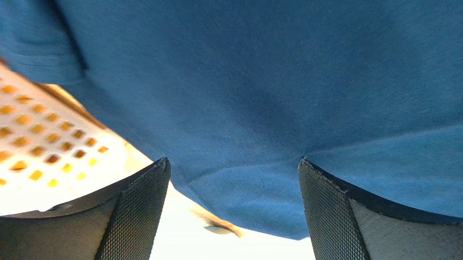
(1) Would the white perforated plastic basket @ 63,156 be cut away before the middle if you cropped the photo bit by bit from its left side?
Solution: yes
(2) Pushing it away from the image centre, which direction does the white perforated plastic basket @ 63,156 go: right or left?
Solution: left
